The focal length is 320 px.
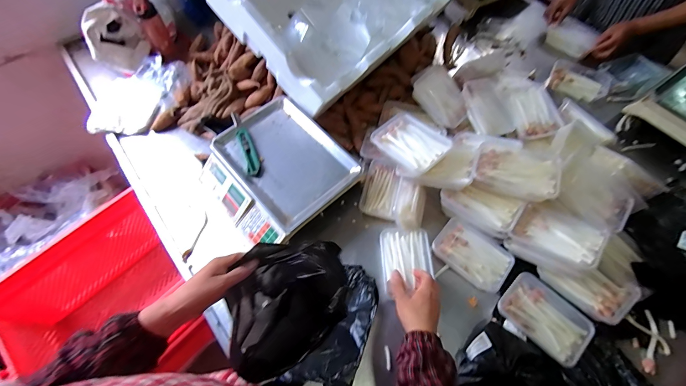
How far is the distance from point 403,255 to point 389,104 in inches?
17.62

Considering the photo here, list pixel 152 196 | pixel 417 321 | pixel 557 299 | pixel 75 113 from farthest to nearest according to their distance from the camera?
pixel 75 113 → pixel 152 196 → pixel 557 299 → pixel 417 321

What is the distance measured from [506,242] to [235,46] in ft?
3.016

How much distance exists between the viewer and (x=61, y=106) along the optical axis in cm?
121.6

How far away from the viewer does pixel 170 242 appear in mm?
778

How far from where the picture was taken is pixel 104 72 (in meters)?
1.022

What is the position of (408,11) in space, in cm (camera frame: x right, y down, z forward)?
(17.4, -47.9, 83.6)

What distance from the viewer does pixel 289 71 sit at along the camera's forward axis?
75.3cm

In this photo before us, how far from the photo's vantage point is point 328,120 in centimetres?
91.6

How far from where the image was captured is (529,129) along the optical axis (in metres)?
0.817

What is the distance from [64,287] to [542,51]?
5.946 ft

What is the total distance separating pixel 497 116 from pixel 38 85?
5.018 feet

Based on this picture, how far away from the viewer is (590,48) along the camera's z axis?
100.5 cm

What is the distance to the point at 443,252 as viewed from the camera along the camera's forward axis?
712mm

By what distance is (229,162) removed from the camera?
80.1 cm

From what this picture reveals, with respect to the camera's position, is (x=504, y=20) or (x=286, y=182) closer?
(x=286, y=182)

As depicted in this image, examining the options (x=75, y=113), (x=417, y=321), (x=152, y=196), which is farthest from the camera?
(x=75, y=113)

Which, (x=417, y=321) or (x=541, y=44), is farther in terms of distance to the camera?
(x=541, y=44)

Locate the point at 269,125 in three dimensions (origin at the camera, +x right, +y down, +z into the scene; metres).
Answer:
(-0.195, -0.180, 0.844)

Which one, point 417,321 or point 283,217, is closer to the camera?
point 417,321

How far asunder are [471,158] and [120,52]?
1093 mm

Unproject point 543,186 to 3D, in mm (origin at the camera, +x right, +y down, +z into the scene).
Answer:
(403, -13, 636)

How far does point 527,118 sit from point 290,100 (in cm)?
63.5
